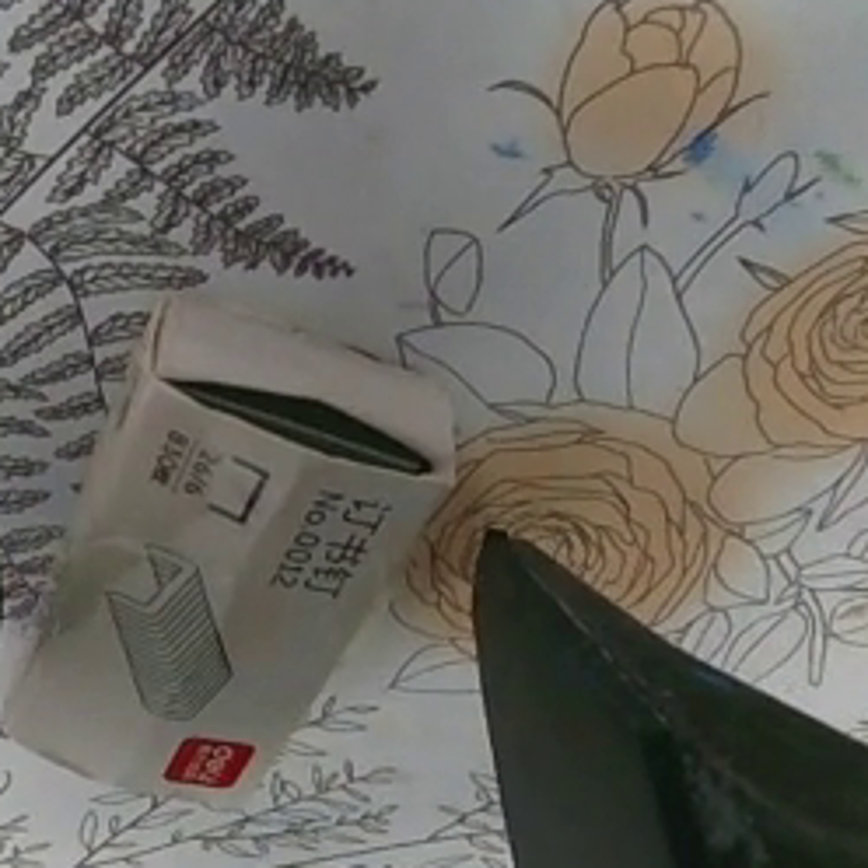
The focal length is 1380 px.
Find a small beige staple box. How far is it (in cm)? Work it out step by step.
Position in the image: (271, 467)
Edge pixels: (80, 501), (360, 622)
Span in pixels = √((360 − 80)² + (622 − 501)²) = 305 px
Physical span ≈ 3.1 cm
Distance = focal length × physical span / span in pixels = 1380 × 3.1 / 305 = 14.0 cm
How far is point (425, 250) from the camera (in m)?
0.13
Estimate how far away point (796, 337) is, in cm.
14.0
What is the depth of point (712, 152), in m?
0.13
